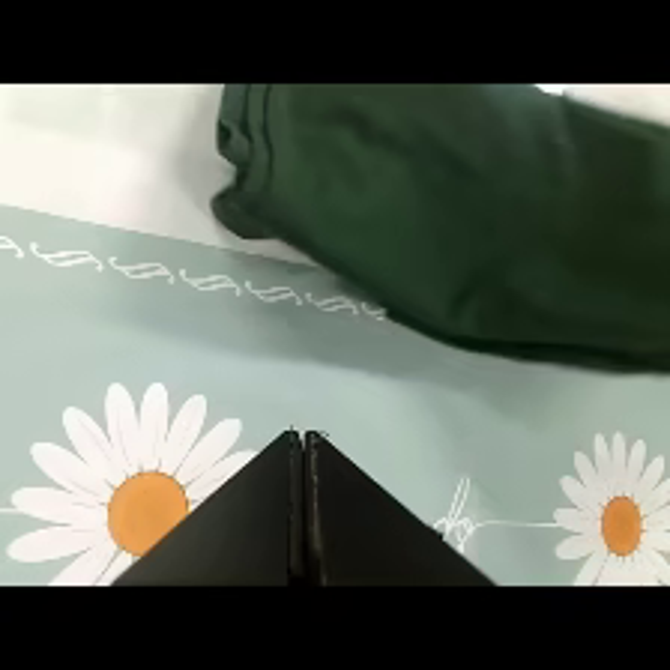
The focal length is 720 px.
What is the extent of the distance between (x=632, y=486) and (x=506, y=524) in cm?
11.3

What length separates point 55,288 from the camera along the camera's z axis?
0.324m

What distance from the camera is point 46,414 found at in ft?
1.034

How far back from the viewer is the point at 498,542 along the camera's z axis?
0.423 meters

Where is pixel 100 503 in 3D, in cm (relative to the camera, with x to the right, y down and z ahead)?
(-9.5, 7.0, 32.1)

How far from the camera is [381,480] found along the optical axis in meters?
0.392

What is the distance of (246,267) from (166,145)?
73mm

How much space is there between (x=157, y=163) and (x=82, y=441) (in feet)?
0.458

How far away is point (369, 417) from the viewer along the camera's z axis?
1.290 ft

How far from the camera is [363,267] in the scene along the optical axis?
0.372 metres

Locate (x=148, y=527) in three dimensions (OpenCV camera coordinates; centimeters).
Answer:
(-7.5, 8.3, 32.9)

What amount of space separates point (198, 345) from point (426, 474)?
0.150 m

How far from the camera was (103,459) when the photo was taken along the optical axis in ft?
1.062

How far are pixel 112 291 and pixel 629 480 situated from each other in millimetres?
358

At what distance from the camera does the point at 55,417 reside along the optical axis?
31.7 cm

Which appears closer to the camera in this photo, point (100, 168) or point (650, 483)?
point (100, 168)

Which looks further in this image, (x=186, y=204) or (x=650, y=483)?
(x=650, y=483)

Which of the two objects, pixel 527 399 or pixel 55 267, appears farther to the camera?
pixel 527 399

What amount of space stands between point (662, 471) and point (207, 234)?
0.354 metres

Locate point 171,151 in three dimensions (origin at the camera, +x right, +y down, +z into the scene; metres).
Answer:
(-0.070, -0.098, 0.359)

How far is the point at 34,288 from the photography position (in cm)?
32.0
